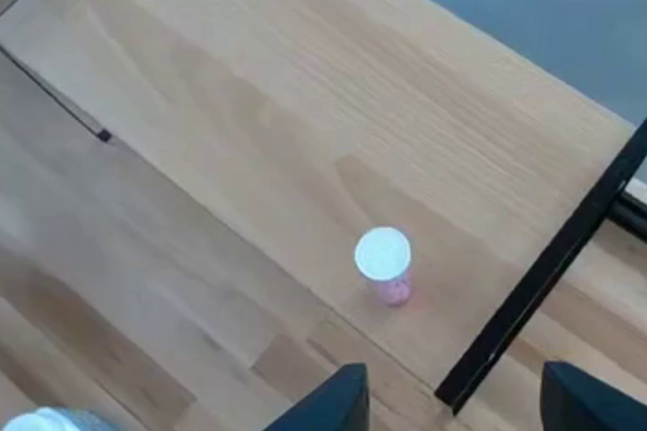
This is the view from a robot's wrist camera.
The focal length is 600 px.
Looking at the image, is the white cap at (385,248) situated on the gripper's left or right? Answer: Left.
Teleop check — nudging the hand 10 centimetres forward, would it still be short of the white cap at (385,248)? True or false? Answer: True.
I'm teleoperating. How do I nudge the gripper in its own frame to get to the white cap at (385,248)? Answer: Left: 2.2 centimetres; down: 2.8 centimetres; forward: 17.5 centimetres.
